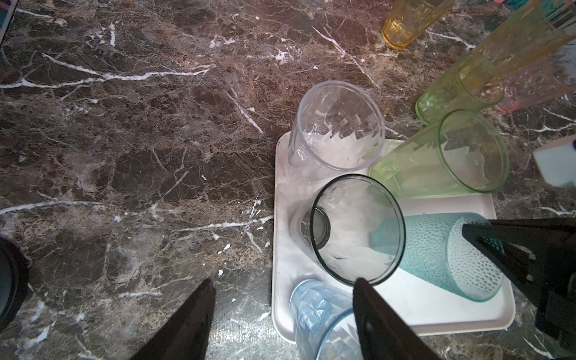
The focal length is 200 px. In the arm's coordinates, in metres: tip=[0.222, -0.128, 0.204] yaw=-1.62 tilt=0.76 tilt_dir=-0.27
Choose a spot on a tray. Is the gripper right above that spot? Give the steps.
Tray: at (436, 299)
Spot straight below the gripper: (254, 253)
Gap right in the picture ≈ 0.278 m
Gap up in the picture ≈ -0.066 m
Picture right, in the arm's axes = (cos(yaw), sin(yaw)) = (cos(-1.62), sin(-1.62)) = (-0.049, -0.999)
Picture up, in the arm's axes = (-sin(yaw), cos(yaw)) = (0.999, -0.049)
Move = gap right × picture right + gap up × picture up = 0.278 × (-0.049, -0.999) + (-0.066) × (0.999, -0.049) = (-0.080, -0.274) m
New position = tip + move = (0.222, -0.128) + (-0.080, -0.274) = (0.142, -0.402) m
Length of the move = √((-0.080)² + (-0.274)²) = 0.285 m
Lined up (within 0.02 m)? 0.285 ≥ 0.02, so no
